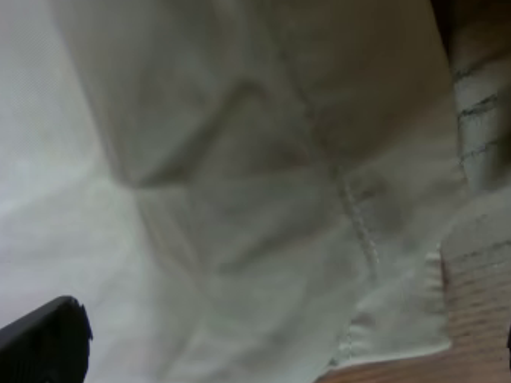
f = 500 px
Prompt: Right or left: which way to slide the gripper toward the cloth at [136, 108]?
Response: left

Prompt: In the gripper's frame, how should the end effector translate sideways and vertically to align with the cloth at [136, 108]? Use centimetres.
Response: 3.7 left, then 3.2 up

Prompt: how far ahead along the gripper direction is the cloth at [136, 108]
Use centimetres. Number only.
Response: 3.5

